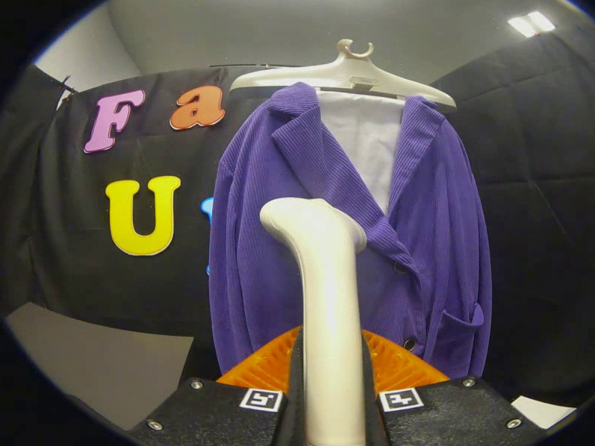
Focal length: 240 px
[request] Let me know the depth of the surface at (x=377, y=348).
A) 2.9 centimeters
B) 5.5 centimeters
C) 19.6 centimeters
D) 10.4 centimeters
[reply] D
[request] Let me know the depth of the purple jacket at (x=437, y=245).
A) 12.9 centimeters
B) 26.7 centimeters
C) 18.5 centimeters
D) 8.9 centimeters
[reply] B
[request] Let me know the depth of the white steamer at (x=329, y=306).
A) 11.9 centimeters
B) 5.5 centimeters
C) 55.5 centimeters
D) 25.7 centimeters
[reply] A
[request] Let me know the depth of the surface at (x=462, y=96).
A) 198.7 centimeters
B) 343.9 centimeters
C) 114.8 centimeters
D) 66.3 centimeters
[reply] D
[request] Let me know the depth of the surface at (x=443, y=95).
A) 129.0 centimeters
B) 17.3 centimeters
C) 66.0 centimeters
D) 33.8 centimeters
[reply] D
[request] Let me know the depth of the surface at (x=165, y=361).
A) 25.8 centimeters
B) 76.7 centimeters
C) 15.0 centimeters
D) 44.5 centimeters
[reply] A
